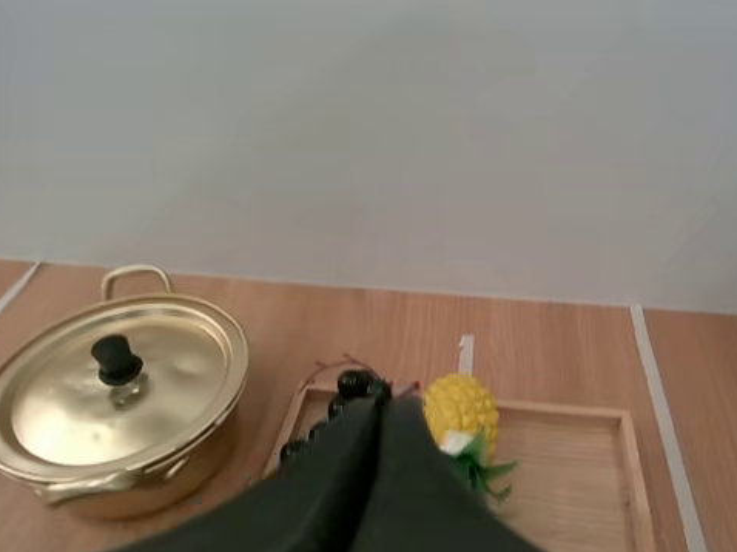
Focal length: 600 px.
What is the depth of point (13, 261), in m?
0.624
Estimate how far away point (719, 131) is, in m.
0.481
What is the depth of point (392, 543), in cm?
6.0
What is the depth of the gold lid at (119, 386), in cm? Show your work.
True size: about 16.7 cm
Opposite edges: (14, 476), (214, 307)
Size in pixels = sqrt((214 - 14)^2 + (476 - 307)^2) = 262 px
Distance from the camera = focal length * true size / size in pixels = 600 * 16.7 / 262 = 38.2 cm
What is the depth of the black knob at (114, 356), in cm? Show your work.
True size: about 3.3 cm
Opposite edges: (104, 337), (127, 381)
Size in pixels = sqrt((127 - 104)^2 + (381 - 337)^2) = 50 px
Distance from the camera = focal length * true size / size in pixels = 600 * 3.3 / 50 = 39.6 cm
